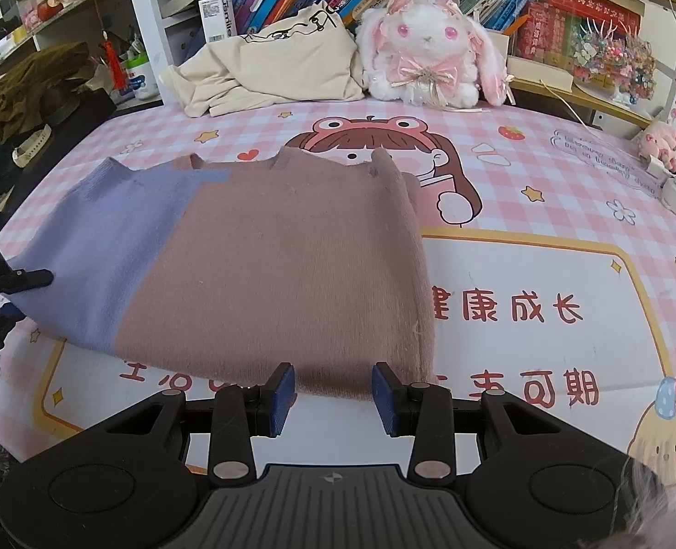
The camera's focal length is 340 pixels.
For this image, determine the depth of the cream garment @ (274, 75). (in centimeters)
Its depth is about 44.5 cm.
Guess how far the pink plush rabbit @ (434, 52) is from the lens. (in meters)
0.361 m or so.
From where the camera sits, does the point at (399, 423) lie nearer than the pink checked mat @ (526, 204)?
Yes.
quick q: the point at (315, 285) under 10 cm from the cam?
No.
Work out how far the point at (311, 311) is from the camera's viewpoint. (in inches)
Somewhere near 7.8 in.
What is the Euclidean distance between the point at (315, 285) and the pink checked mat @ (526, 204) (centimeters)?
approx 22.2 cm
